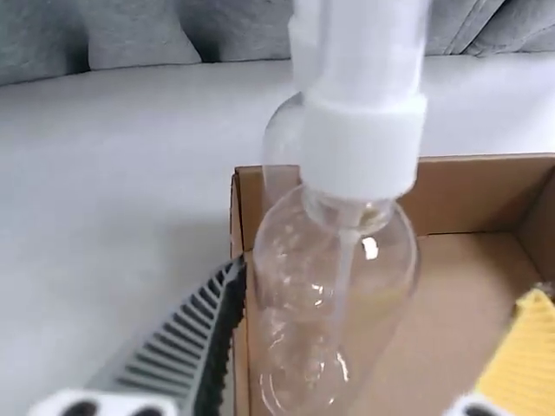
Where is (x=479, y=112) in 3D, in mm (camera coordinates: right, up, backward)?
(180, 89, -352)

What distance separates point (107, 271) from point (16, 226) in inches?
3.02

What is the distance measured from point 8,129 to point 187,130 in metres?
0.148

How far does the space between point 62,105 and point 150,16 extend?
125 mm

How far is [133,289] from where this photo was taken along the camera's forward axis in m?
0.206

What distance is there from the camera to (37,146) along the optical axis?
307 millimetres

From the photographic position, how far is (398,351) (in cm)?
18.6

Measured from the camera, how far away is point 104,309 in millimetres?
197

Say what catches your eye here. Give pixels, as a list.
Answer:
- capped bottle [329, 303]

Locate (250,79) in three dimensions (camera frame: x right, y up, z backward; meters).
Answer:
(-0.028, 0.131, -0.391)

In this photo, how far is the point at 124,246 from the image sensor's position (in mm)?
229

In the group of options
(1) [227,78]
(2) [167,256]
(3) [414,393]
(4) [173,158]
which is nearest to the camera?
(3) [414,393]

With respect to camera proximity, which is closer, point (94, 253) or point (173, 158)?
point (94, 253)

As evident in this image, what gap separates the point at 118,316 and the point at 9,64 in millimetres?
251

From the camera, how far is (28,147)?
0.306 meters

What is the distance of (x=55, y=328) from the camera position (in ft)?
0.622

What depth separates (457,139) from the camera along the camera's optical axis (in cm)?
31.8

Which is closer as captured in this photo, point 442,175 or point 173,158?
point 442,175
